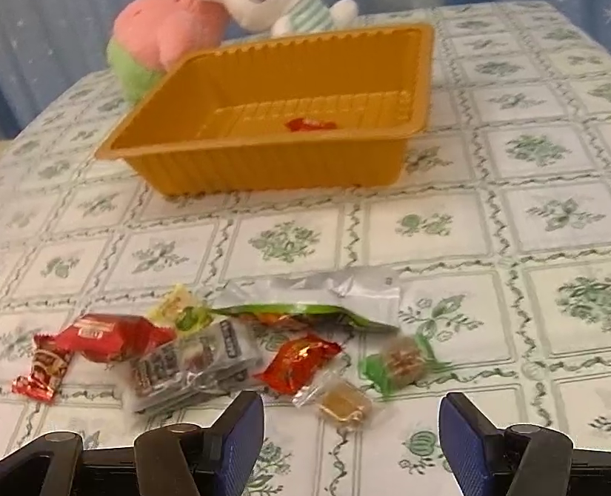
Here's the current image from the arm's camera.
Prompt: Need to know the nearer one: the surface at x=513, y=185 or the surface at x=486, y=480. Format: JSON
Response: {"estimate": "surface at x=486, y=480"}

Prompt: Of the surface at x=510, y=211 and the surface at x=136, y=246, which sits deeper in the scene? Format: JSON
Response: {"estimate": "surface at x=136, y=246"}

Prompt: Estimate depth: the surface at x=118, y=286. Report lengths in centimetres. Format: JSON
Response: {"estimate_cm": 40}

Prompt: Please verify whether the lens is less than 10 centimetres from the surface at x=458, y=378. Format: JSON
Response: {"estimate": false}

Prompt: Can you tell how far the surface at x=365, y=363 is from the camera? Report lengths in centimetres. Format: JSON
Response: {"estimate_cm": 29}

